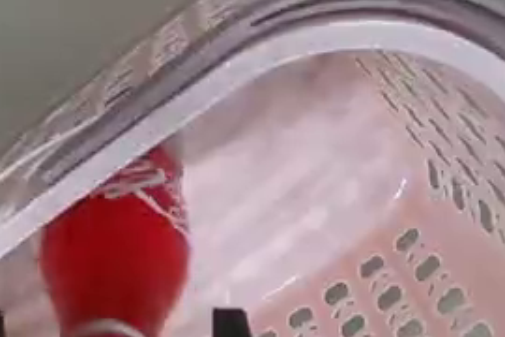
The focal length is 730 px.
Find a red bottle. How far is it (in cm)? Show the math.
Location: (118, 248)
Edge pixels: (53, 302), (174, 302)
Size in the image = 174 - 53 = 121 px
True size ≈ 4.2 cm
Distance from the camera = focal length · true size / size in the image = 730 · 4.2 / 121 = 25.3 cm
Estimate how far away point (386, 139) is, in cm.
35.1
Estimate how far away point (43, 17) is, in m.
0.336
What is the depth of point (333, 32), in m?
0.163
